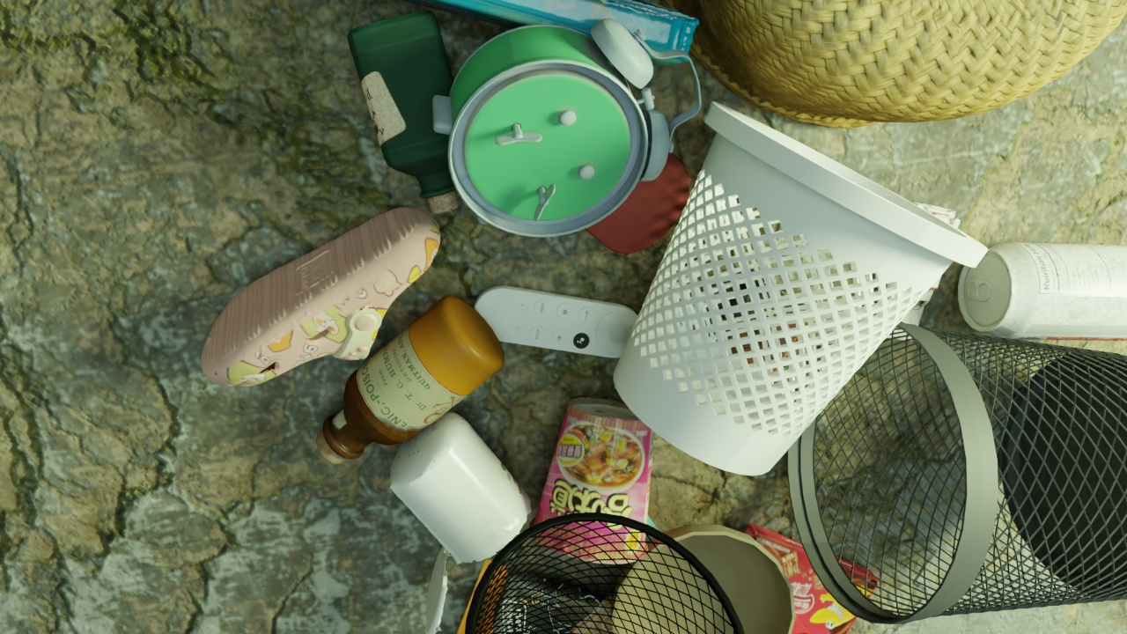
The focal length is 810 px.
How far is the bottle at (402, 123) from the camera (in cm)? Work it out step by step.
Opposite edges: (389, 19), (445, 213)
True size ≈ 14.0 cm
Apparent size = √((445 - 389)² + (213 - 19)²) = 202 px
Depth = focal length × true size / apparent size = 810 × 14.0 / 202 = 56.1 cm
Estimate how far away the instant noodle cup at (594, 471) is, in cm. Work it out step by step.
Opposite edges: (600, 400), (600, 560)
True size ≈ 12.7 cm
Apparent size = 560 - 400 = 160 px
Depth = focal length × true size / apparent size = 810 × 12.7 / 160 = 64.3 cm
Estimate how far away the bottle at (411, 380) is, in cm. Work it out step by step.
Opposite edges: (322, 454), (486, 322)
True size ≈ 15.9 cm
Apparent size = √((486 - 322)² + (454 - 322)²) = 211 px
Depth = focal length × true size / apparent size = 810 × 15.9 / 211 = 61.0 cm
